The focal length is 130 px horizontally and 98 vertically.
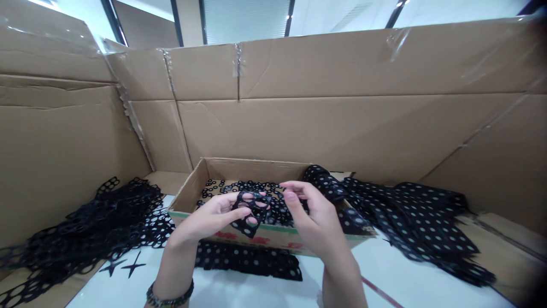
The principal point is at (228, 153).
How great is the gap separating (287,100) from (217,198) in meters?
0.427

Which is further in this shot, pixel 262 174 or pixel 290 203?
pixel 262 174

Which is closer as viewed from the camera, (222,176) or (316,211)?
(316,211)

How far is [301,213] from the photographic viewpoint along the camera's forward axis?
17.5 cm

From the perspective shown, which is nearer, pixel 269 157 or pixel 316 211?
pixel 316 211

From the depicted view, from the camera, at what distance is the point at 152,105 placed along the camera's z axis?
495 millimetres

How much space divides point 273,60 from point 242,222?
516 mm

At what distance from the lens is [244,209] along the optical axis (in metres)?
0.211

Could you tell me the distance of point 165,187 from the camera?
0.578 metres

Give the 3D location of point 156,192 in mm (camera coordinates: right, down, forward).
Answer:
(-294, 213, 553)

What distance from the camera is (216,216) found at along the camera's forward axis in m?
0.193

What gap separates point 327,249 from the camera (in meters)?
0.157

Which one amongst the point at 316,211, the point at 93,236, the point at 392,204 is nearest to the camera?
the point at 316,211

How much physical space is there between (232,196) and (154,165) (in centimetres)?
61.2

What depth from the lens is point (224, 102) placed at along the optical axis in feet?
1.465

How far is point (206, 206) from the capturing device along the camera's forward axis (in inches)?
8.09

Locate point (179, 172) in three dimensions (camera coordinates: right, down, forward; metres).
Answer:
(-0.252, 0.129, 0.707)

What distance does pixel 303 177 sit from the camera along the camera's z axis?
1.595 ft

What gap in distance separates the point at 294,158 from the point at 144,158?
2.203 ft

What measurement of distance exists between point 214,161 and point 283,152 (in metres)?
0.289

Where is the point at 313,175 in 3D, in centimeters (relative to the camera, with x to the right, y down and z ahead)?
(27.1, 9.4, 42.8)

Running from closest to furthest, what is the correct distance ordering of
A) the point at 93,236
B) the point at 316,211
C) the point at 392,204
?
the point at 316,211 → the point at 93,236 → the point at 392,204

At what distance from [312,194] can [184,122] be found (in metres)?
0.493
